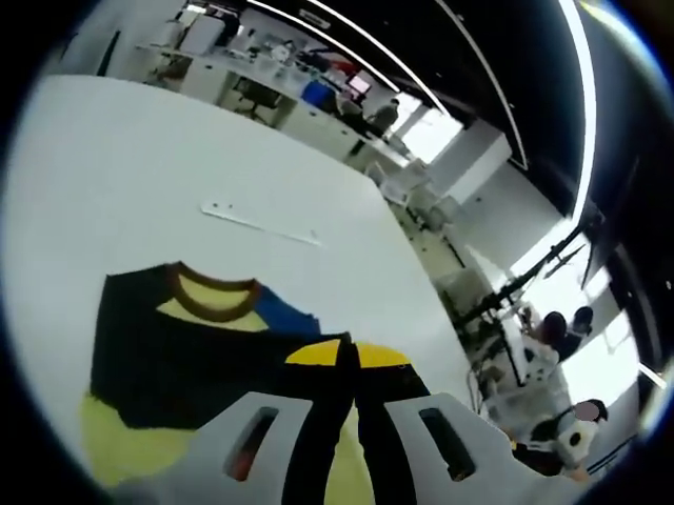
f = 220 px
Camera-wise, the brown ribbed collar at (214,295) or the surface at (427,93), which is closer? the brown ribbed collar at (214,295)
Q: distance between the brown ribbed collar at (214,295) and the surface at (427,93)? 6.26 meters
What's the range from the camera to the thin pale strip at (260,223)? 0.42 meters
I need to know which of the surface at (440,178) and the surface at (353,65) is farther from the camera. the surface at (353,65)
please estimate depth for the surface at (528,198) 3.32 meters
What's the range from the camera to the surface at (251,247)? 0.37 meters
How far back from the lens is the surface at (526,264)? 3.19 meters
